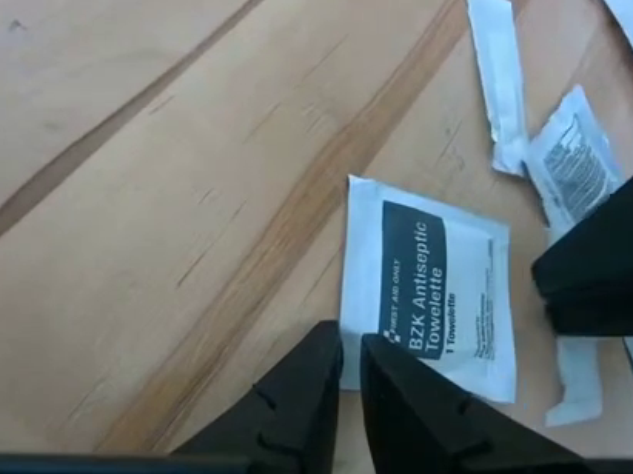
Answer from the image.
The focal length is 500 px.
To line the gripper up with the white printed paper packet at (572, 163), it should move 84 mm to the right and 31 mm up.
Only counting the approach direction, the white printed paper packet at (572, 163) is forward of the fingertip plane by 73 mm.
